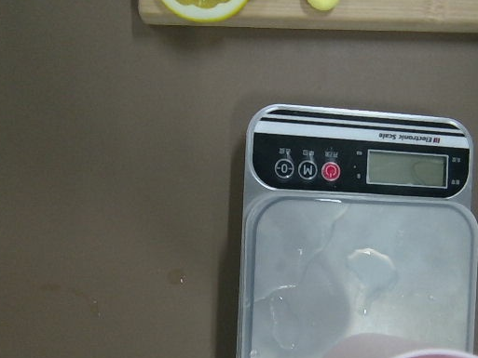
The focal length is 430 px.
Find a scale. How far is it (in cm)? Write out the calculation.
Pixel: (361, 231)
Opposite edges: (241, 266), (475, 276)
Span in pixels = sqrt((475 - 241)^2 + (276 - 266)^2) = 234 px
Physical span: about 14.3 cm
Depth = focal length * physical span / span in pixels = 430 * 14.3 / 234 = 26.3 cm
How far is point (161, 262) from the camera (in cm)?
27.3
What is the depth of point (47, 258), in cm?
26.2
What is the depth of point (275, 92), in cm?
28.1
